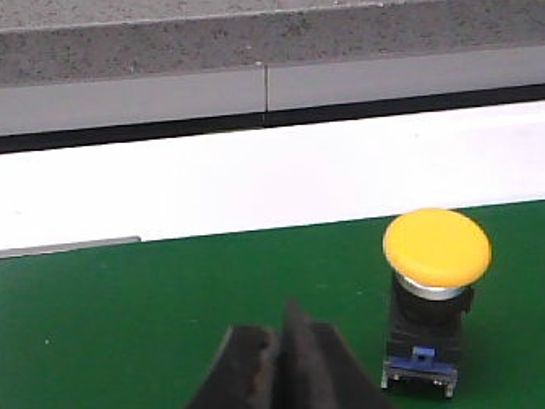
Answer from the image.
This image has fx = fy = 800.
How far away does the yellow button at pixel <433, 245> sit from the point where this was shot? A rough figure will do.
300 mm.

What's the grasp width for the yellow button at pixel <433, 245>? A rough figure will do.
40 mm.

